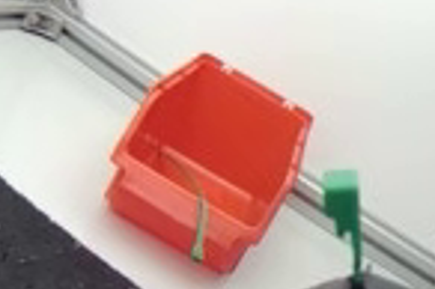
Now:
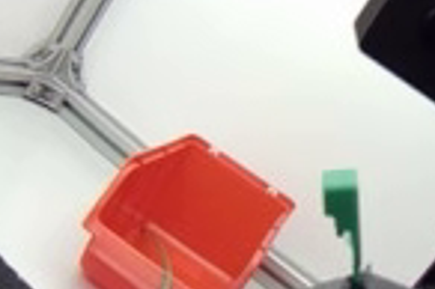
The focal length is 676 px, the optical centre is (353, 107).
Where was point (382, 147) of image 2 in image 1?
[387, 51]
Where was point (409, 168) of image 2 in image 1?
[421, 73]
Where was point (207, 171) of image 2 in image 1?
[221, 90]
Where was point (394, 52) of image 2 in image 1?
out of view
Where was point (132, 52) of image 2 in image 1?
out of view
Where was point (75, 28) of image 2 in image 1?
out of view
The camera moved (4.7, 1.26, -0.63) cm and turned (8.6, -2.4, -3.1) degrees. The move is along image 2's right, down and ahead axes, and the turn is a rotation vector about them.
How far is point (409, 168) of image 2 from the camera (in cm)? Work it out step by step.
Same point in image 1: (421, 73)
Lens distortion: small
Corrected for the turn = (421, 73) rotated by (-8.6, 2.4, 3.1) degrees = (449, 179)
Disparity in x = 449 - 409 = 40 px
Pixels from centre = 449 - 353 = 96 px
Depth = (focal length · move right - pixels from centre · move ahead) / disparity = (676 · 4.7 - 96 · (-0.63)) / 40 = (3177.2 - (-60.48)) / 40 = 3237.68 / 40 = 80.9 cm
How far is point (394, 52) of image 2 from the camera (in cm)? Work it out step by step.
Same point in image 1: out of view, so can't triangulate
Estimated depth ≈ 20.9 cm
